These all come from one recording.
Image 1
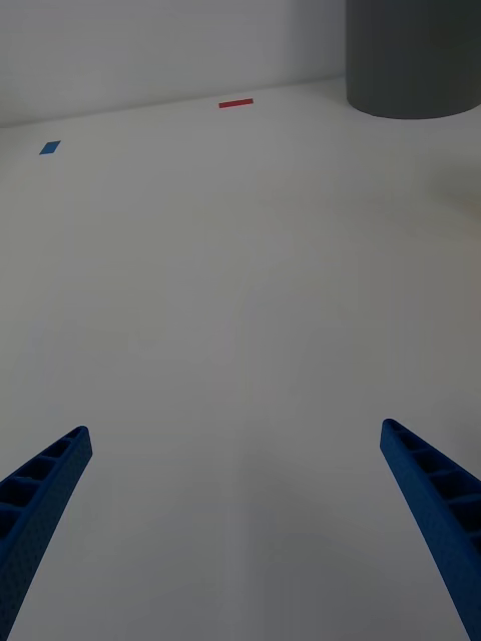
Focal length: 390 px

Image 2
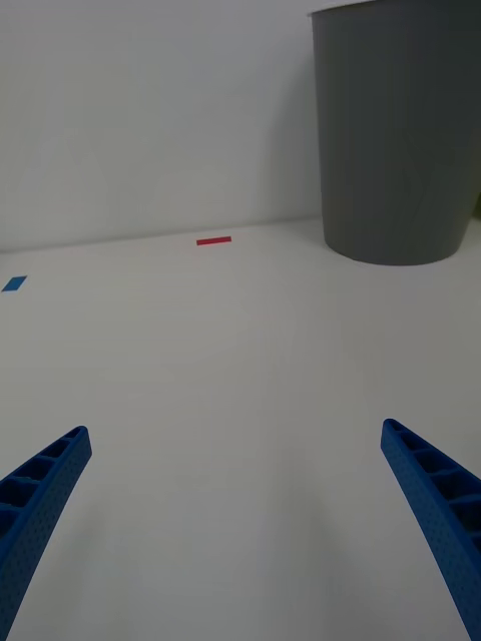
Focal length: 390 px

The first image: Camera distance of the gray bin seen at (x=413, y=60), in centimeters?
38.3 centimeters
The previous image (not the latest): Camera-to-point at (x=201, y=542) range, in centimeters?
16.6 centimeters
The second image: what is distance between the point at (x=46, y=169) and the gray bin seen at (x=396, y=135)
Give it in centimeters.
40.4 centimeters
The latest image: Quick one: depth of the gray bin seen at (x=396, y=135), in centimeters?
34.4 centimeters
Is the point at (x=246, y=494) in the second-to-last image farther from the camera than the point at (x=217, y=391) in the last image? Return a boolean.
false
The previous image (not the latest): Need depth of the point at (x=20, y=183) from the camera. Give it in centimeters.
43.4 centimeters
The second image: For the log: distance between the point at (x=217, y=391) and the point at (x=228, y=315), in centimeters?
9.8 centimeters
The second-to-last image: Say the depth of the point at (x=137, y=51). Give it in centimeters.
50.5 centimeters
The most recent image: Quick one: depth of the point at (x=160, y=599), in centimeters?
17.6 centimeters
